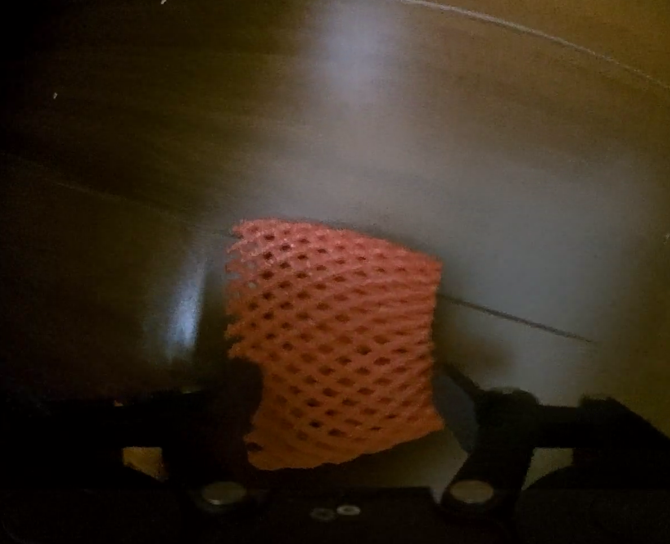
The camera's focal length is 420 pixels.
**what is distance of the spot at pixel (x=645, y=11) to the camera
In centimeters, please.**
The depth is 17.7 cm.

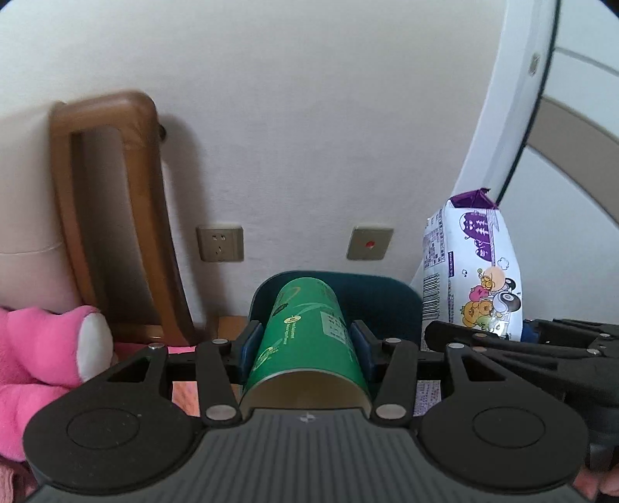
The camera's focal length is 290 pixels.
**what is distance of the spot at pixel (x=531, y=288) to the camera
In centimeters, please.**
The depth is 36.2 cm.

